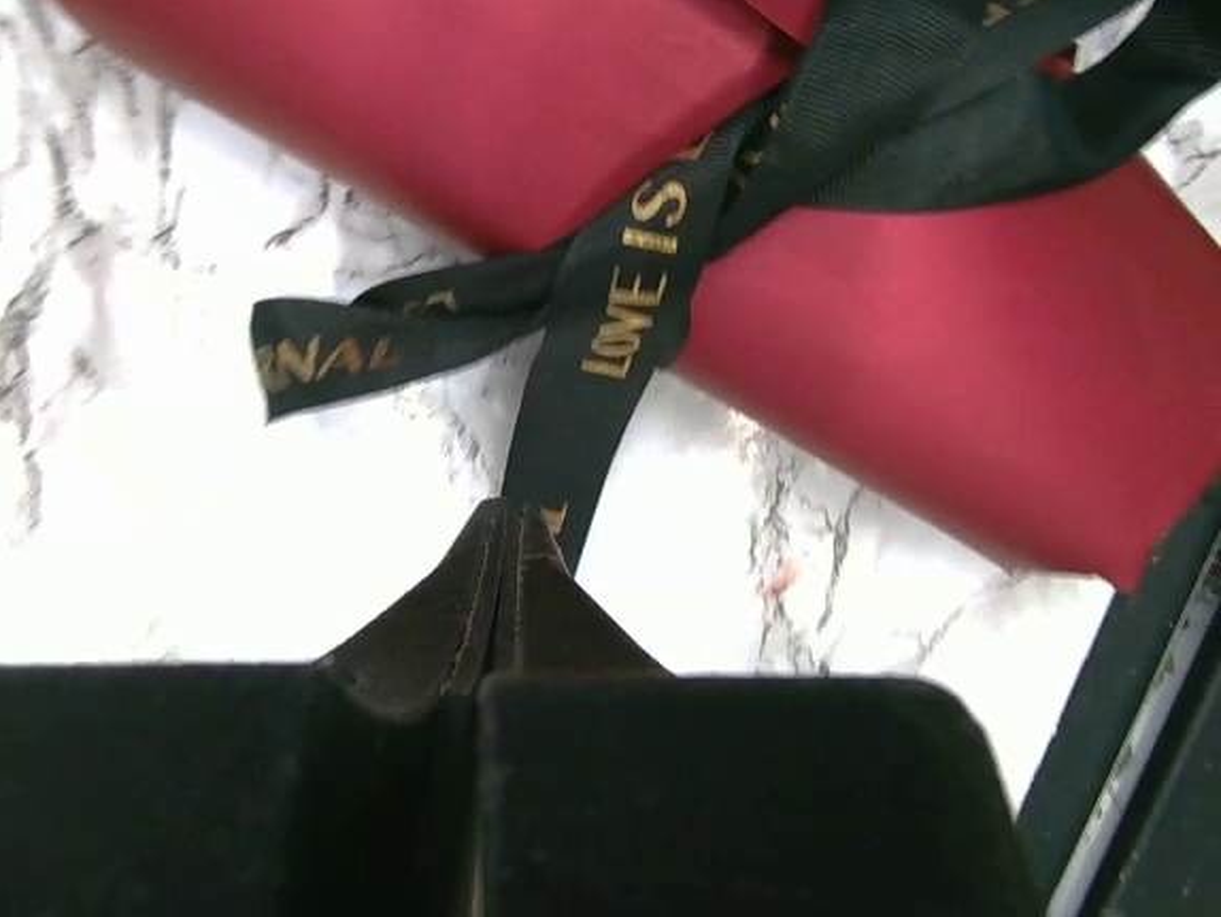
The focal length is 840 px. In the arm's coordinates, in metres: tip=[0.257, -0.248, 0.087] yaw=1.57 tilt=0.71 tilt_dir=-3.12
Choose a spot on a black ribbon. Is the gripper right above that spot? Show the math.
Black ribbon: pixel (920, 107)
Going straight down, the gripper lands at: (522, 465)
Offset right in the picture ≈ 0.068 m
Offset up in the picture ≈ 0.070 m
Picture right, in the arm's axes = (cos(yaw), sin(yaw)) = (cos(1.57), sin(1.57)) = (0.001, 1.000)
Picture up, in the arm's axes = (-sin(yaw), cos(yaw)) = (-1.000, 0.001)
Move = offset right * picture right + offset up * picture up = 0.068 * (0.001, 1.000) + 0.070 * (-1.000, 0.001) = (-0.070, 0.068) m
Target = tip + move = (0.257, -0.248) + (-0.070, 0.068) = (0.187, -0.180) m
Distance to move = sqrt((-0.070)^2 + 0.068^2) = 0.098 m
Lined up (within 0.02 m)? 0.098 >= 0.02, so no
